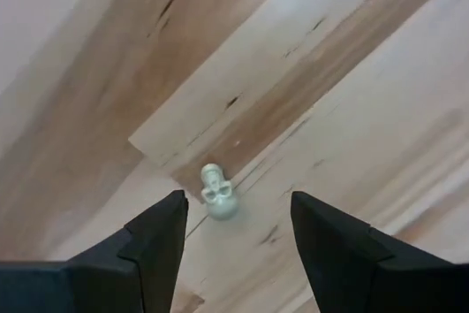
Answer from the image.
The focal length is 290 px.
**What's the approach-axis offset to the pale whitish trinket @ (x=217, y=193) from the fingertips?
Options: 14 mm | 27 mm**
14 mm

